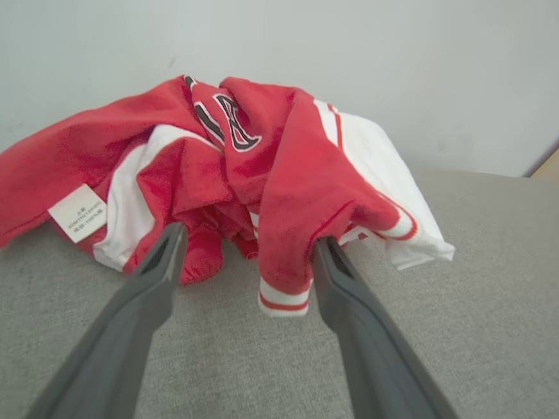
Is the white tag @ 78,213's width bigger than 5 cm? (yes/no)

no

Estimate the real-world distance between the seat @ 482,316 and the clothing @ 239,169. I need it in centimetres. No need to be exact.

approx 20 cm

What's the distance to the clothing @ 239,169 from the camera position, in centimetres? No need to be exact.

Estimated at 16 cm.

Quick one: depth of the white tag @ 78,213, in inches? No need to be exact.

Somewhere near 7 in.

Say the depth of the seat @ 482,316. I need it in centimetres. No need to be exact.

It's roughly 21 cm from the lens.

